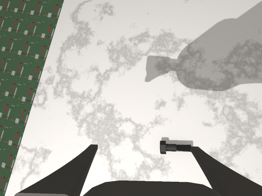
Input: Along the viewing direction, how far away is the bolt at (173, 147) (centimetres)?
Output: Somewhere near 25.3 centimetres.
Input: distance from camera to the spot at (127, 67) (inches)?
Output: Its depth is about 11.8 inches.
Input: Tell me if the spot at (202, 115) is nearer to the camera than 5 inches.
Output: No.
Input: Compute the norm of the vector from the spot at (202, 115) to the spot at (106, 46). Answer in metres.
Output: The distance is about 0.219 metres.
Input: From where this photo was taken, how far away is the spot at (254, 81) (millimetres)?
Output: It's roughly 252 millimetres from the lens.
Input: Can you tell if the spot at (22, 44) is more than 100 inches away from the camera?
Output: No.
